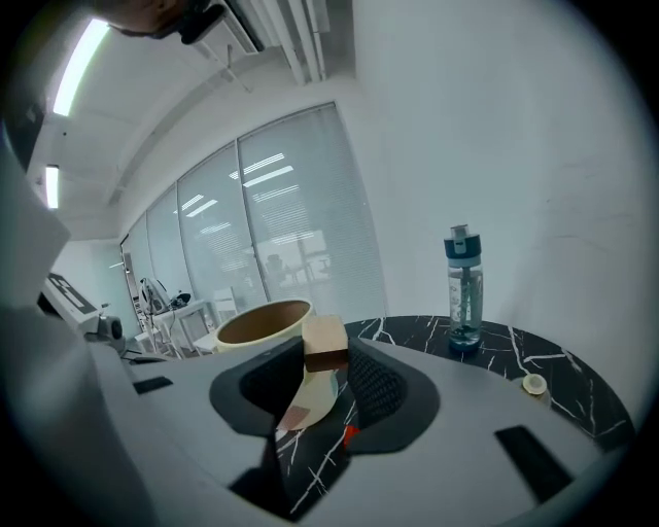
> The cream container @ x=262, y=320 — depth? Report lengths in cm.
about 31.8 centimetres
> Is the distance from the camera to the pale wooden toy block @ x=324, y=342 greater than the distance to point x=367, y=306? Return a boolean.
false
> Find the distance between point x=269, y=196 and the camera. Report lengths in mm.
about 1292 millimetres
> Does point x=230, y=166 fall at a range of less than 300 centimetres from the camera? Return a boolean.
true
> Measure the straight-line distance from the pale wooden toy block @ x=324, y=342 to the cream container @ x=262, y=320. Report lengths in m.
about 0.272 metres
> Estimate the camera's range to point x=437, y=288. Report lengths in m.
about 1.137 metres
